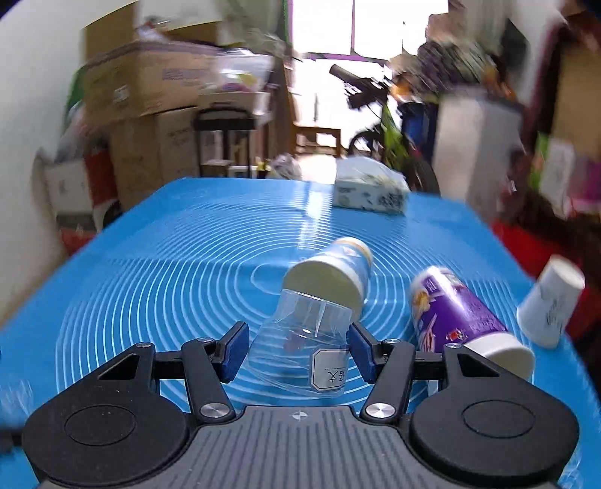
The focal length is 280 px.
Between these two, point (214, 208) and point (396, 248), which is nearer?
point (396, 248)

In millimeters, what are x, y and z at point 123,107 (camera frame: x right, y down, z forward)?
(-495, -438, 578)

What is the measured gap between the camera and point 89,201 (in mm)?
781

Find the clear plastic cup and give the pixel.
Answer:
(304, 350)

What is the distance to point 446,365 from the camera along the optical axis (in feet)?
0.25

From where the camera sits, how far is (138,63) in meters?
0.51

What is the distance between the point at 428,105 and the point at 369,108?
25.39 inches

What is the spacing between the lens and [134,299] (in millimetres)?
256

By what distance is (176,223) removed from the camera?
40.0 centimetres

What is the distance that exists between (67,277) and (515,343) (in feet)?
1.51

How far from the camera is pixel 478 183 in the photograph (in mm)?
1129

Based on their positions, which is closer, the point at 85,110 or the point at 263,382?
the point at 263,382

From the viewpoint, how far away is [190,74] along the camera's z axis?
2.367 feet

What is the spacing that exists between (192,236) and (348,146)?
1.51 metres

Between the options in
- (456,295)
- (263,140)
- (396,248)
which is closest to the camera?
(456,295)

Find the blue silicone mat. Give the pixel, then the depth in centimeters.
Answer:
(158, 286), 27.7 centimeters

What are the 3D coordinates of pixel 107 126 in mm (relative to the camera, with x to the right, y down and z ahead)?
(-647, -465, 696)

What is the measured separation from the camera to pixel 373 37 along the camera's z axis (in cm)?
212.0

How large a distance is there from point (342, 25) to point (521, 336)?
3115 mm
